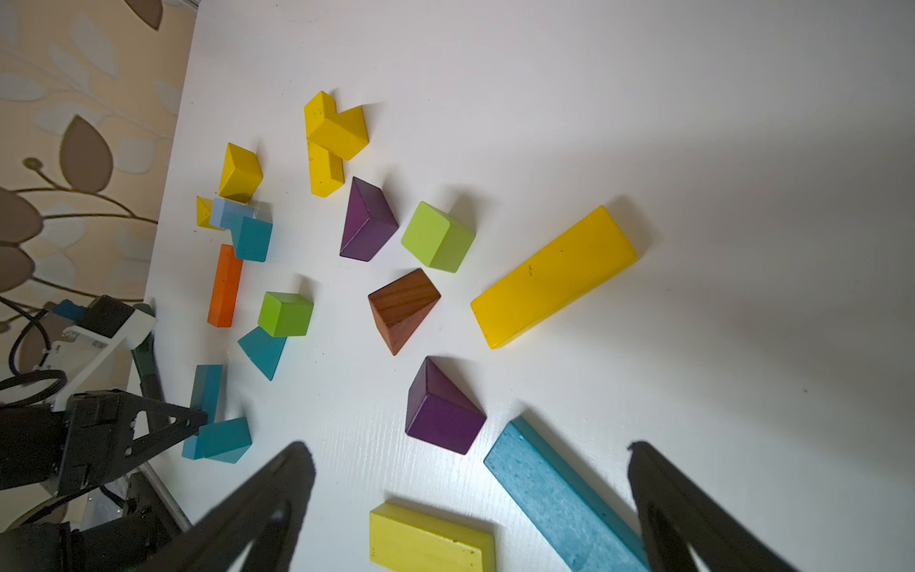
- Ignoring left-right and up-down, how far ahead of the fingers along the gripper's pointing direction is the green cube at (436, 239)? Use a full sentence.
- Counting only the direction the gripper points, the green cube at (436, 239) is ahead of the jaw tips by 4.7 inches.
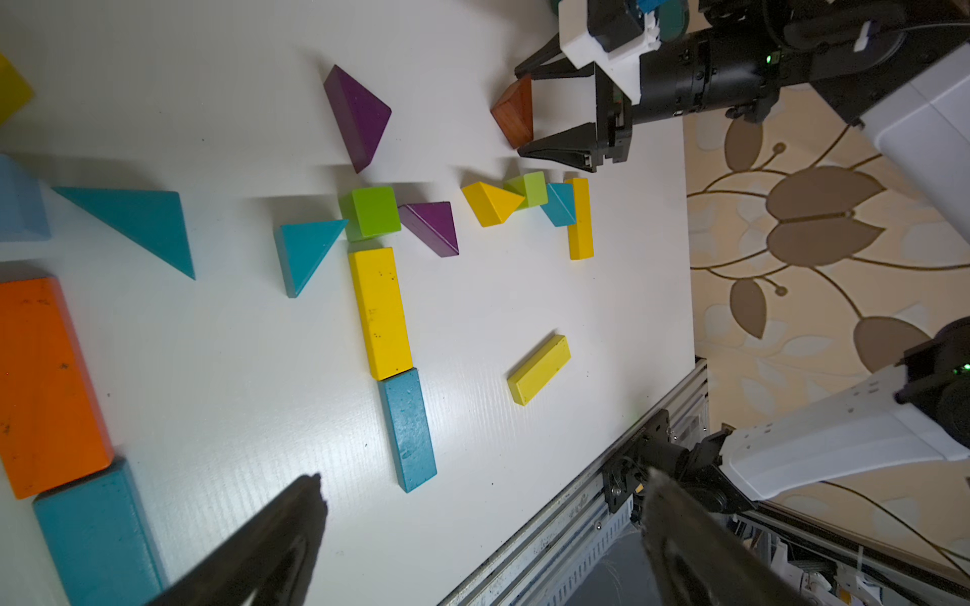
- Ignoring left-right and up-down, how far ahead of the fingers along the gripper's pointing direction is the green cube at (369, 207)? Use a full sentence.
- Counting only the direction the gripper points, the green cube at (369, 207) is ahead of the jaw tips by 6.6 inches.
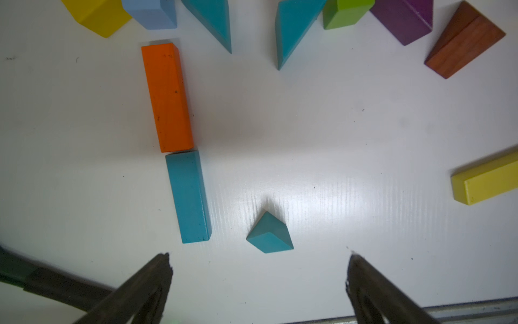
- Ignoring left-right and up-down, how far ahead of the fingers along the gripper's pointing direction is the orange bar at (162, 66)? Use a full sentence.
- Counting only the direction the gripper points, the orange bar is ahead of the jaw tips by 4.6 inches.
